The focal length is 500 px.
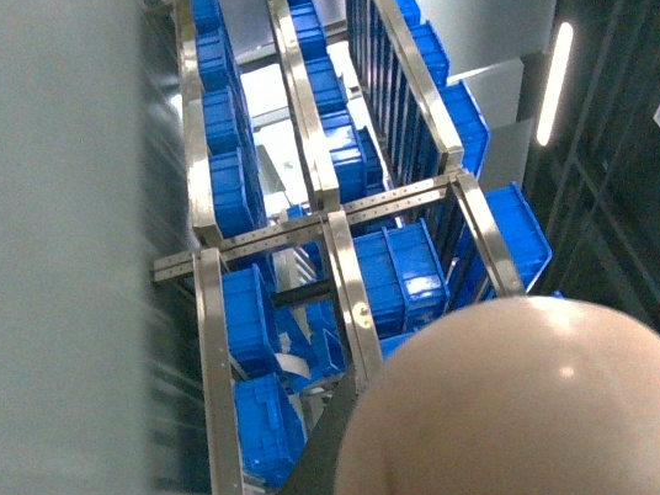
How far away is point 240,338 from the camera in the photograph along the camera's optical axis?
184.0 centimetres

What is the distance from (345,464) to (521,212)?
1.91 m

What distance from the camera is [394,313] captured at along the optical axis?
5.857 feet

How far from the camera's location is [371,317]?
1.73 m

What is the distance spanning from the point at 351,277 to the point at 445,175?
0.63 meters

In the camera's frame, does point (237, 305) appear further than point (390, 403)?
Yes

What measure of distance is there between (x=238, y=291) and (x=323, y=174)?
1.949 ft

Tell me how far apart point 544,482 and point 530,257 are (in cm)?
183.0

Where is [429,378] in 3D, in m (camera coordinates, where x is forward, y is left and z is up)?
(0.076, -0.015, -0.021)

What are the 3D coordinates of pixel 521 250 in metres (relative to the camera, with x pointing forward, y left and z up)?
(1.780, -0.699, -0.011)

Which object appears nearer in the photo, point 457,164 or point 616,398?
point 616,398

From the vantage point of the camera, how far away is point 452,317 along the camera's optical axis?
3.38 inches

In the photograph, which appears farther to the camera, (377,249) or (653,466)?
(377,249)

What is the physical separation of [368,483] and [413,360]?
0.067 ft

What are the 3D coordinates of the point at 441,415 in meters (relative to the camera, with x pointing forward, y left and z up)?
(0.072, -0.016, -0.025)

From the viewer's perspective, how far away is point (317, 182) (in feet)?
6.78

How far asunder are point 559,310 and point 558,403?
0.060 feet

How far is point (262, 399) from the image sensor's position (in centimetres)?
179.2

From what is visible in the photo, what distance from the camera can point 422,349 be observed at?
82 mm

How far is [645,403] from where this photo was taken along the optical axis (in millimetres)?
66

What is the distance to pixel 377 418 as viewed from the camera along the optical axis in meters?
0.08
